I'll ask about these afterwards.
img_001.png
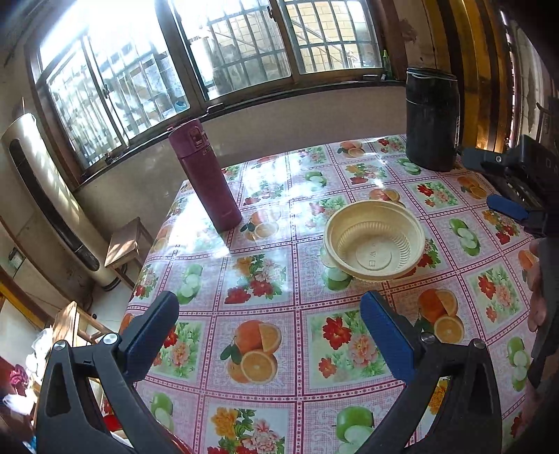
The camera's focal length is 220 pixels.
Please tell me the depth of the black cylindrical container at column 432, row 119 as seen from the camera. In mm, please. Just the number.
329

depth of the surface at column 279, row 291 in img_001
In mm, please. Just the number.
300

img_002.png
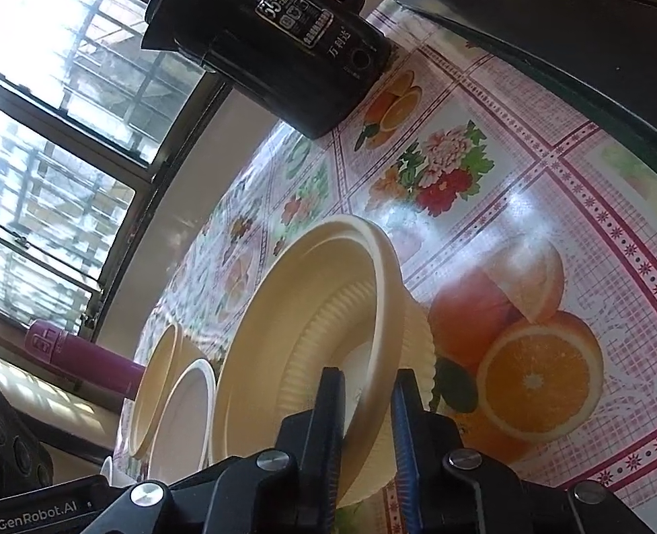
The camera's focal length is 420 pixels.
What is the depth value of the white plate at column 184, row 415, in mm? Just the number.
298

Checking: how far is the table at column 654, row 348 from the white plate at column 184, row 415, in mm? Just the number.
308

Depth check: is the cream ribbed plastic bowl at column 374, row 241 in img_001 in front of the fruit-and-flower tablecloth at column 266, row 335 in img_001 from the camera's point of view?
No.

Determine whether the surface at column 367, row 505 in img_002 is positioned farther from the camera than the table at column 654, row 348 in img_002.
Yes.

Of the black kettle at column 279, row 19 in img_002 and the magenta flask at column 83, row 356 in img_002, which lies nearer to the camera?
black kettle

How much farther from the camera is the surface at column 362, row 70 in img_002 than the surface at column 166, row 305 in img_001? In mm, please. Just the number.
288

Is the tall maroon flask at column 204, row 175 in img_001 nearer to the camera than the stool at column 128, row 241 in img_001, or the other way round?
tall maroon flask

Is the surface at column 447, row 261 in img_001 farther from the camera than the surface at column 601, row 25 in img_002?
Yes.

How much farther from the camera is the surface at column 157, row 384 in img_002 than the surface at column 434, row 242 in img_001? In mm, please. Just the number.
153

